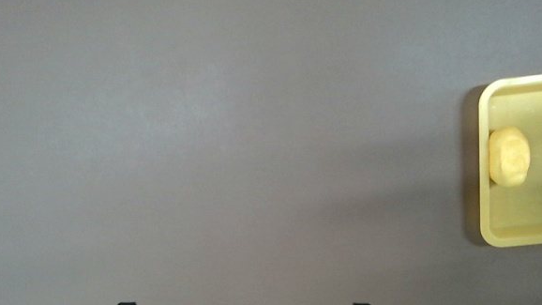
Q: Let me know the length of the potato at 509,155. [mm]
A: Approximately 91 millimetres
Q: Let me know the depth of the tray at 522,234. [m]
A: Approximately 0.588 metres
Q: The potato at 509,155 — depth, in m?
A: Approximately 0.538 metres
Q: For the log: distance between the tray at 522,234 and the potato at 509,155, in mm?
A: Approximately 145 millimetres
